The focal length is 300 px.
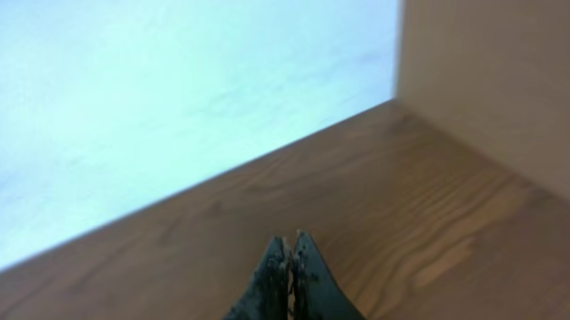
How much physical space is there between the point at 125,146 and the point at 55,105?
0.104 meters

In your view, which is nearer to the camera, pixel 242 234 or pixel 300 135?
pixel 242 234

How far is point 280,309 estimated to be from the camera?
60 mm

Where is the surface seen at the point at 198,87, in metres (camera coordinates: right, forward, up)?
(-0.136, 0.467, 0.115)

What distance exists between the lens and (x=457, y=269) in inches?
15.23

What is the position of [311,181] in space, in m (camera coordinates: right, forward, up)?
(0.049, 0.540, -0.039)

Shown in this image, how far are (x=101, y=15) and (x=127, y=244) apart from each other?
34.3 centimetres

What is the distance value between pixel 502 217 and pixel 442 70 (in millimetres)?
282

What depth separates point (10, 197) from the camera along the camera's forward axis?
413 mm

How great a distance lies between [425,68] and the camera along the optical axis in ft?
1.912

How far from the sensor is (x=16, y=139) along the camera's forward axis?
38.2 centimetres

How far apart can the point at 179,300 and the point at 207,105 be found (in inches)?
11.67

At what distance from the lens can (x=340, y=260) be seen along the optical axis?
41.8 cm

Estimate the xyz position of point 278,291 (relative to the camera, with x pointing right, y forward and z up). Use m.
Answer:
(-0.001, 0.063, -0.028)

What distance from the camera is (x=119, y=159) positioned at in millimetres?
463

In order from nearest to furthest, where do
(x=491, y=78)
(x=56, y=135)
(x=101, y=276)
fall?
(x=56, y=135), (x=101, y=276), (x=491, y=78)

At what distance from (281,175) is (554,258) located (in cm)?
41.0

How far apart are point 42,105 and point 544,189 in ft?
2.414

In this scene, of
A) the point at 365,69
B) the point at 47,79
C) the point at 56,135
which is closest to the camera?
the point at 47,79

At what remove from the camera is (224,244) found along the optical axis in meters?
0.463

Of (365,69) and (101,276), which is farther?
(365,69)

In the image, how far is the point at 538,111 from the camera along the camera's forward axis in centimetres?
43.5

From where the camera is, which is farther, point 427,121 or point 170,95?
point 427,121
